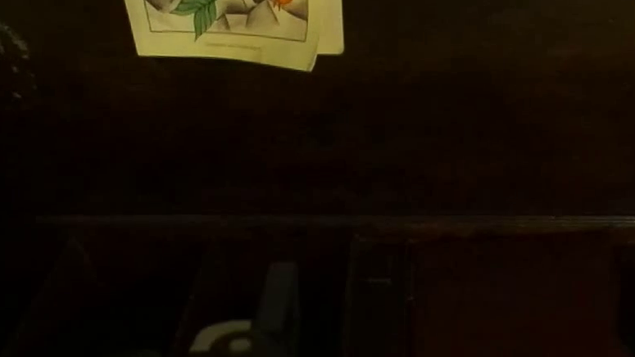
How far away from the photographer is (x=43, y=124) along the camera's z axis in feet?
1.459

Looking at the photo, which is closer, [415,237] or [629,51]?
[629,51]

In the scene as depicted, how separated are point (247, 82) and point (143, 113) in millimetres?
80

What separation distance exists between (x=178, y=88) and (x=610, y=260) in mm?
332

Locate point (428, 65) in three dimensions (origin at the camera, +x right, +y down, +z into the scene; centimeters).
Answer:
(7.1, -7.2, 38.5)

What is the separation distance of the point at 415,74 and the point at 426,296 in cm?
16.1

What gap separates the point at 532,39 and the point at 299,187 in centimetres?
19.5

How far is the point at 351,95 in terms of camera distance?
1.330 feet

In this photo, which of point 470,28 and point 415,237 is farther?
point 415,237

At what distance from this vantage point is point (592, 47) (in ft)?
1.195

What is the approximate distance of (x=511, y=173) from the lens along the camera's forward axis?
429 millimetres

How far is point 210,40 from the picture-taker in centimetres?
36.7

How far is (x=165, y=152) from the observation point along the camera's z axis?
448 mm

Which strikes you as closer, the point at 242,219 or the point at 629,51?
the point at 629,51

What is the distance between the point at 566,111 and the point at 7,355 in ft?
1.341

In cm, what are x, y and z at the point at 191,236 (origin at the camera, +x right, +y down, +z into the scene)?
(-9.9, 4.6, 47.9)

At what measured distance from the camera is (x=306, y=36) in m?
0.353

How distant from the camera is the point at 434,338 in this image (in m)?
0.406

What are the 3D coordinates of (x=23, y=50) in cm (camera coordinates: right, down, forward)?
(-19.2, -8.4, 41.2)

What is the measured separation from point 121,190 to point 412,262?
231mm

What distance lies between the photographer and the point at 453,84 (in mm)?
391
